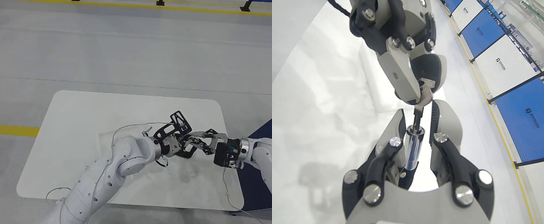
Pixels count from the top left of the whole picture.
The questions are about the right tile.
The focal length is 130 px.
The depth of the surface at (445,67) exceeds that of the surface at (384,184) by 4.6 centimeters.
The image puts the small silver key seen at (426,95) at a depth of 10.8 centimeters.
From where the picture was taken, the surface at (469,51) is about 375.8 centimeters away.
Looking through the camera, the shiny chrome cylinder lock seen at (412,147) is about 12.1 centimeters away.
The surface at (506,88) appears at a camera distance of 265.9 centimeters.
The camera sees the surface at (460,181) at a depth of 6.1 centimeters.
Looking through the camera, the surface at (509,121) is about 251.8 centimeters away.
